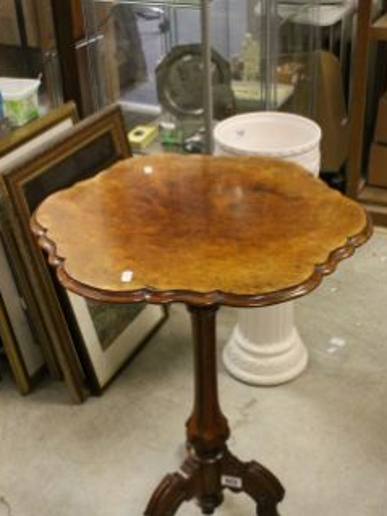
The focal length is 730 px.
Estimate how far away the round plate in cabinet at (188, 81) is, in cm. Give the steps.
Endpoints: (155, 81), (231, 81)
Real span ~ 27.6 cm
Span in the image = 231 - 155 = 76 px
Depth = focal length * real span / span in the image = 730 * 27.6 / 76 = 265.1 cm
